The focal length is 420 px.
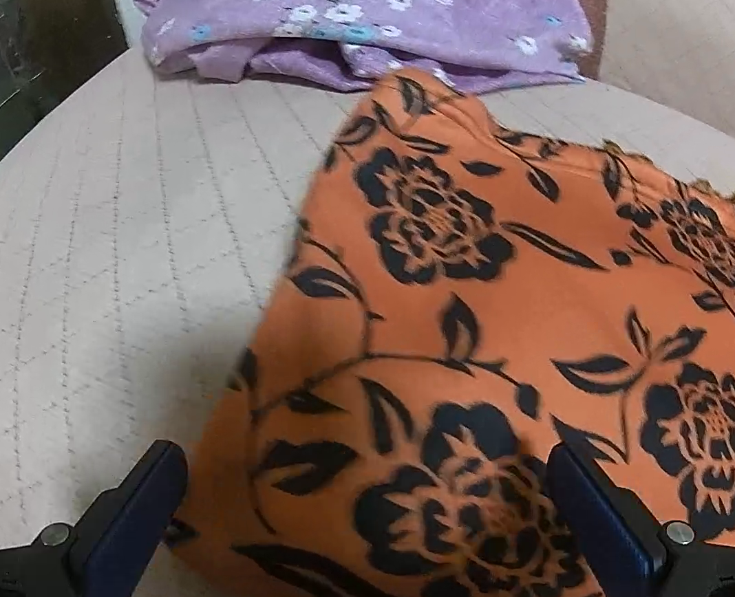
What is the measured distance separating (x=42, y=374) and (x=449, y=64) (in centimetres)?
37.1

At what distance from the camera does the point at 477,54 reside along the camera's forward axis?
1.044ft

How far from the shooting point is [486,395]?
13.7 centimetres

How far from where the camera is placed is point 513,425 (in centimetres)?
13.0

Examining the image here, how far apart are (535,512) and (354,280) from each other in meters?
0.106

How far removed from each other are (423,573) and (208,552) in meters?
0.066

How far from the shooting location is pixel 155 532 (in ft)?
0.269

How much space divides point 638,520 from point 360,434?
0.086 m

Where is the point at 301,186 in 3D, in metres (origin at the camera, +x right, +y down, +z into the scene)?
(-0.040, -0.068, 0.248)

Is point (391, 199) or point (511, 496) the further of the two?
point (391, 199)

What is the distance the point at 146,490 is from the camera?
8.2 cm

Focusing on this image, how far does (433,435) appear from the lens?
0.127m

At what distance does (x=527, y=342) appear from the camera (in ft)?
0.488

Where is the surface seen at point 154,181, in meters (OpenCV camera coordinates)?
(-0.149, -0.084, 0.264)

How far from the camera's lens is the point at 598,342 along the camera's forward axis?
149mm

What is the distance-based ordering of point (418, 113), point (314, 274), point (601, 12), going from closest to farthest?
point (314, 274) → point (418, 113) → point (601, 12)

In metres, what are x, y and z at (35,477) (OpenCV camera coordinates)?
(-0.154, 0.080, 0.137)

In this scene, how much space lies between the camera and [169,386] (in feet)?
0.551

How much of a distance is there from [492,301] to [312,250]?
7.4 cm

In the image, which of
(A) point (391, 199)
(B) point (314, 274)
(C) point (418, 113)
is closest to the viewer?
(B) point (314, 274)

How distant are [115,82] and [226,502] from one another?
1.671ft

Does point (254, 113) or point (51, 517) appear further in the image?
point (254, 113)

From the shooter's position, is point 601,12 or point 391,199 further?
point 601,12
